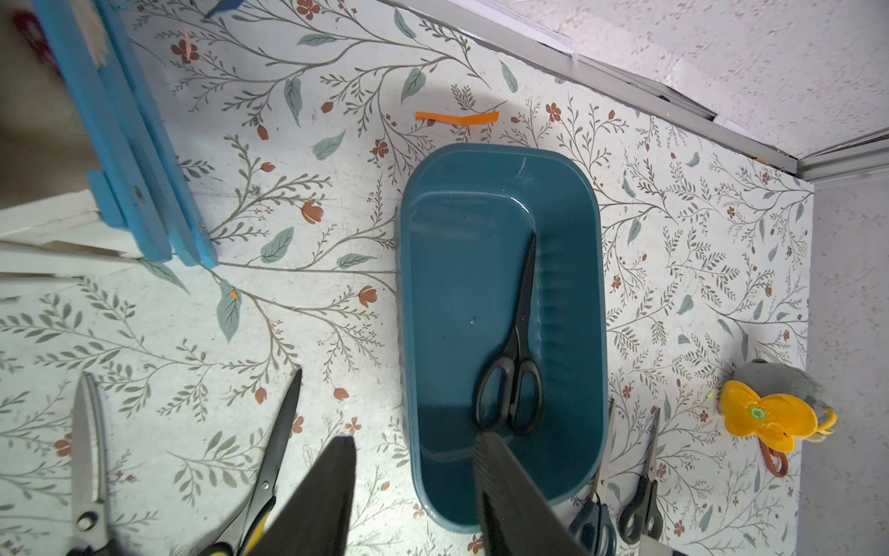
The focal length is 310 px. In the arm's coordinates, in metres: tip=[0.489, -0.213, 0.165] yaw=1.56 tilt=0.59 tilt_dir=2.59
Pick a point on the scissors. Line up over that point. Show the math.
Scissors: at (516, 354)
Where the gripper would land: (360, 348)
Gap right in the picture ≈ 0.143 m
Gap up in the picture ≈ -0.014 m
Picture right, in the arm's axes = (cos(yaw), sin(yaw)) = (cos(1.56), sin(1.56)) = (0.011, 1.000)
Picture up, in the arm's axes = (-sin(yaw), cos(yaw)) = (-1.000, 0.011)
Move = gap right · picture right + gap up · picture up = 0.143 · (0.011, 1.000) + (-0.014) · (-1.000, 0.011) = (0.016, 0.143) m
New position = tip + move = (0.489, -0.213) + (0.016, 0.143) = (0.505, -0.070) m
Length of the move = √(0.016² + 0.143²) = 0.144 m
Lined up to begin with (within 0.02 m)? 0.144 ≥ 0.02, so no
